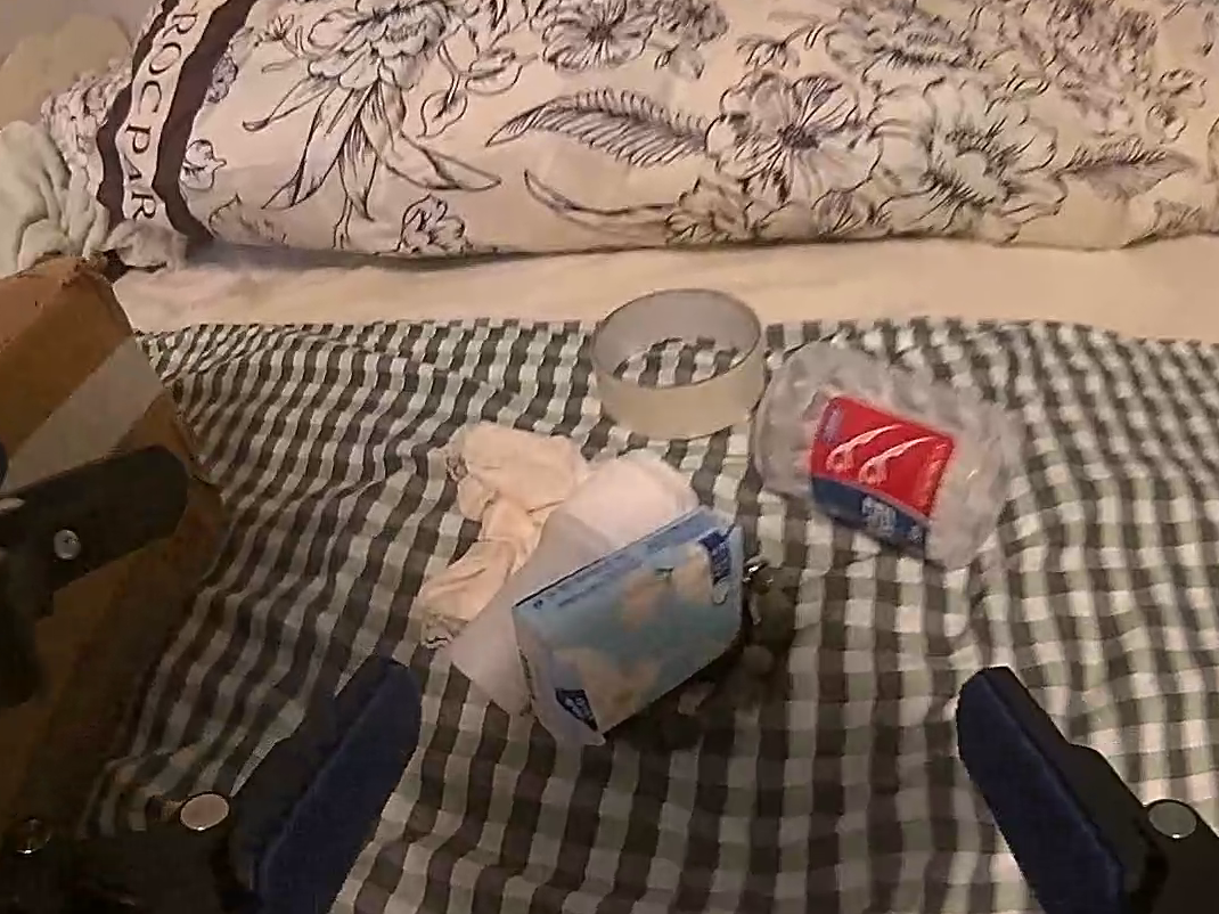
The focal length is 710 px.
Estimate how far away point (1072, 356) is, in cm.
31.8
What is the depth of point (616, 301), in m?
0.410
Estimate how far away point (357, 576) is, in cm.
27.0
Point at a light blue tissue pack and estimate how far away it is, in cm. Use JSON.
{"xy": [644, 618], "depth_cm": 19.8}
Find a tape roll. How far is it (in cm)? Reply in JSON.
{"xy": [669, 411], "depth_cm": 31.0}
